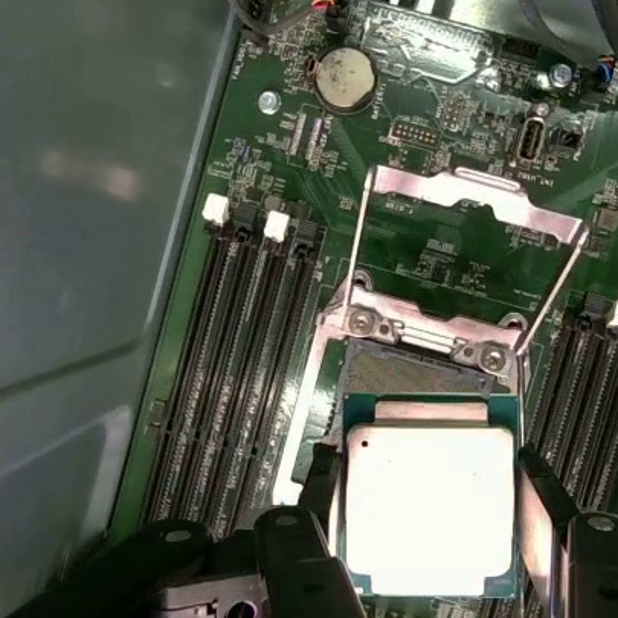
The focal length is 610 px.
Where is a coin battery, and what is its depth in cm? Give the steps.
Position in the image: (344, 80)
Endpoints: (332, 50), (359, 105)
Size in pixels = √((359 − 332)² + (105 − 50)²) = 61 px
Real size ≈ 2.1 cm
Depth = focal length × real size ÷ size in pixels = 610 × 2.1 ÷ 61 = 21.0 cm
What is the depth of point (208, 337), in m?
0.21
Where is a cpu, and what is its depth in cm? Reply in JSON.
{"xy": [428, 513], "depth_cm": 14.7}
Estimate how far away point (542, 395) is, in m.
0.21
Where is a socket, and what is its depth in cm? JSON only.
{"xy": [428, 371], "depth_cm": 20.9}
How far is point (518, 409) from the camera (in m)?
0.15
